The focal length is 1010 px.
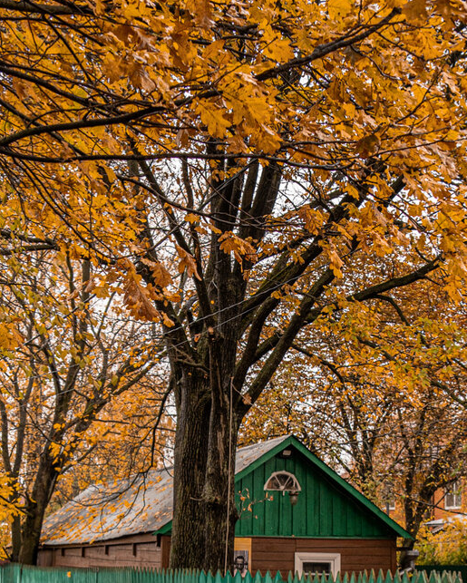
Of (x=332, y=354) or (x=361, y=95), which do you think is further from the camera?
(x=332, y=354)

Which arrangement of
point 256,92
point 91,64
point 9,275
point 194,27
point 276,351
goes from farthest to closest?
point 276,351 → point 9,275 → point 91,64 → point 194,27 → point 256,92

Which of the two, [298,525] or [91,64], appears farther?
[298,525]

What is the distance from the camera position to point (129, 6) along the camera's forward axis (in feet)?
18.2

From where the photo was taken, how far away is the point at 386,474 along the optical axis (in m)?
36.0

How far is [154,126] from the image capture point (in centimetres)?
569

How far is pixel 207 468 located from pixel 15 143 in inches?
350

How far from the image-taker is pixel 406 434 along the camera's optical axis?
3500 cm

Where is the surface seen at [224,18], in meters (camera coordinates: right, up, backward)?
(-0.06, 1.76, -6.51)

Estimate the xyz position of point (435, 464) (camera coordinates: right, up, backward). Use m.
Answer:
(7.09, -6.07, -34.95)

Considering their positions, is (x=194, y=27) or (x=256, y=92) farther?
(x=194, y=27)

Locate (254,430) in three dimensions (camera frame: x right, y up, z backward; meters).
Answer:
(0.73, -4.84, -35.01)

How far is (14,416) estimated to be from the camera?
3342 centimetres

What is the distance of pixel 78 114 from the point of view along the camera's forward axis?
750cm

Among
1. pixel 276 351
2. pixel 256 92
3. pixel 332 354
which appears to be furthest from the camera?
pixel 332 354

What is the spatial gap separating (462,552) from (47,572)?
10.5m

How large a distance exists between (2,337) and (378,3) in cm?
375

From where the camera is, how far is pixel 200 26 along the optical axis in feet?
16.1

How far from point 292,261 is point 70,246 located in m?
7.07

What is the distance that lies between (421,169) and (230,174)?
7.62 feet

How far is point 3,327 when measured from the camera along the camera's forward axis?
7828 millimetres

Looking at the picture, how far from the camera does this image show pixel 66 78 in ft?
21.3

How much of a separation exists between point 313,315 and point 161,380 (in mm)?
11718
